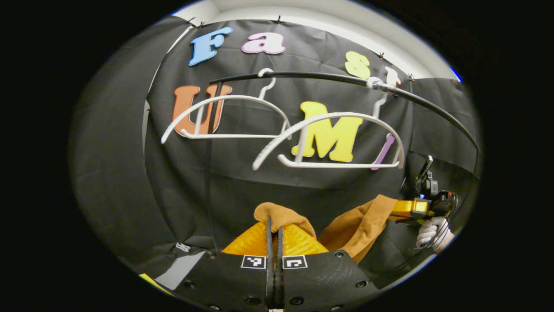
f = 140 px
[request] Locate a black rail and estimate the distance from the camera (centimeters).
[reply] (303, 76), 21.8 cm
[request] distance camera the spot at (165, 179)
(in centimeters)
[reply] About 59.7 cm.
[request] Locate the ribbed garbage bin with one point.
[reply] Not in the image.
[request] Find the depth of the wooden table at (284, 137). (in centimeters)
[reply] Wooden table not found.
